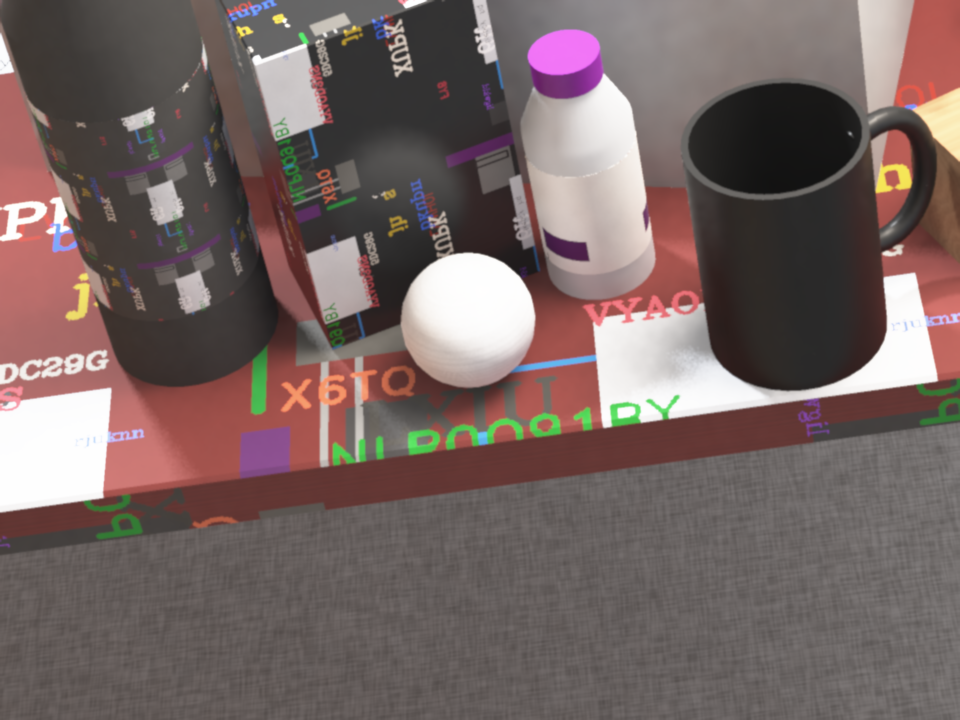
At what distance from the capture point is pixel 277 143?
121.0 centimetres

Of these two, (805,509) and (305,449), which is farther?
(805,509)

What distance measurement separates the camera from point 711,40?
4.160ft

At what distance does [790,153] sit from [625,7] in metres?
0.100

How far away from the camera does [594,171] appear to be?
4.058ft

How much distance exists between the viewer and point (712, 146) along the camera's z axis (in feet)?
3.983

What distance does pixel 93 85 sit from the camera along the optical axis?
46.24 inches

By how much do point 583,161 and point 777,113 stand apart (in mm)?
83

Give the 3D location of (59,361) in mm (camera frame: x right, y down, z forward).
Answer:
(-188, 1, 1315)

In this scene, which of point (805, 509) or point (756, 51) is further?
point (805, 509)

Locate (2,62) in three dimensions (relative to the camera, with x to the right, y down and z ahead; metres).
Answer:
(-0.242, -0.151, 1.488)

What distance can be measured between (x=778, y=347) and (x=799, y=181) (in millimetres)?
78

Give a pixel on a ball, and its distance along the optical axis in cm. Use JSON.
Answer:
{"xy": [468, 320], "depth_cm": 121.9}

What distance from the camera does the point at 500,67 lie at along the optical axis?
130.6 centimetres

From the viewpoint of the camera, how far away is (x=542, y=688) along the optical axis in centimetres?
223.5

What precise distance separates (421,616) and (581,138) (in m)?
1.124

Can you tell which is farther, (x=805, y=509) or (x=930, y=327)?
(x=805, y=509)

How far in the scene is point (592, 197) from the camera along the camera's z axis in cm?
124.6
